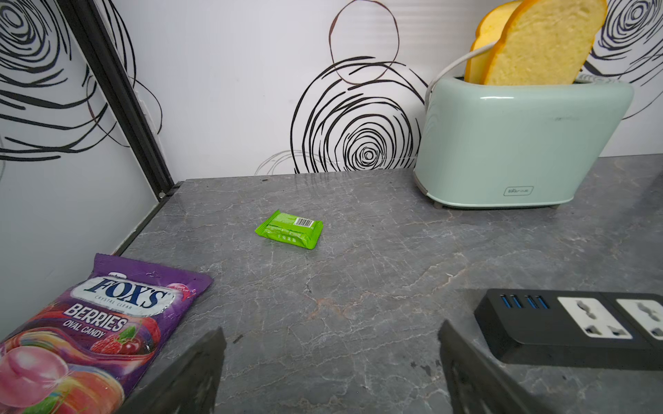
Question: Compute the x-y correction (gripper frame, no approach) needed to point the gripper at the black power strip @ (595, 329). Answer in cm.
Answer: 21.2 cm right / 7.6 cm down

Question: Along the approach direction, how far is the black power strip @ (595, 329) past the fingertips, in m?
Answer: 0.062 m

